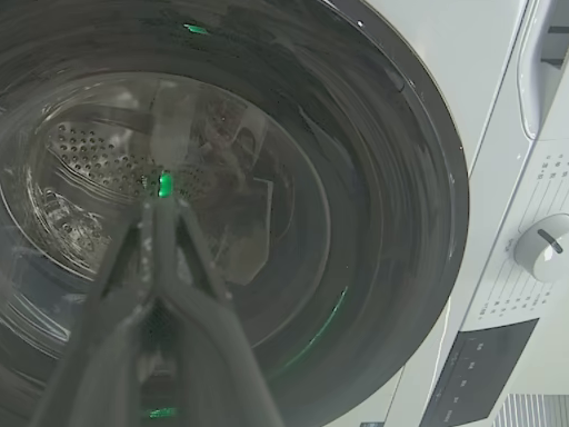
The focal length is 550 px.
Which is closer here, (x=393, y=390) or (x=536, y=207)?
(x=536, y=207)

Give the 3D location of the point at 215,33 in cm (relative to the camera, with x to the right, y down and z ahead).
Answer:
(-4.5, -11.8, 35.2)

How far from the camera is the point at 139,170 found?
0.469 metres

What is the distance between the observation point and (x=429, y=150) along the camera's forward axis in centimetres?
42.4

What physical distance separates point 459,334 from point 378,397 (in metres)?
0.120

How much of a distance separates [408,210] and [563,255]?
0.581ft

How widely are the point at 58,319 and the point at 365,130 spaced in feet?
1.124

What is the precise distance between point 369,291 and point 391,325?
0.128 feet

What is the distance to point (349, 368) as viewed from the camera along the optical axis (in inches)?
20.49

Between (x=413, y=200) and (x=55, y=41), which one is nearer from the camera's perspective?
(x=55, y=41)

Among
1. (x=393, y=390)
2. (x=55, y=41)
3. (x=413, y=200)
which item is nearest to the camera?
(x=55, y=41)

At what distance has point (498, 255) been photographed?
53.5 cm

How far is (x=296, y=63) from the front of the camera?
1.220 ft

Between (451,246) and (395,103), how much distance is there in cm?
13.6

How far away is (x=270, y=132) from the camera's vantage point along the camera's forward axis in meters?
0.426

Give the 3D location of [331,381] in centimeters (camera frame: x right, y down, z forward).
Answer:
(4.0, 15.3, 52.8)

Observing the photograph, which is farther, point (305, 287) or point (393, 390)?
point (393, 390)

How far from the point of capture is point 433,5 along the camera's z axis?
1.260ft

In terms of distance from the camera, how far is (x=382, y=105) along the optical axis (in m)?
0.396

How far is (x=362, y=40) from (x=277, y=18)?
59 millimetres

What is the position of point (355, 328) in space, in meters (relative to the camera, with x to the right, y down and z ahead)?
(0.058, 0.099, 0.501)

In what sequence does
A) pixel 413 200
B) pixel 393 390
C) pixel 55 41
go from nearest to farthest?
pixel 55 41 → pixel 413 200 → pixel 393 390

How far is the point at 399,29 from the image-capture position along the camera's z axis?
387mm
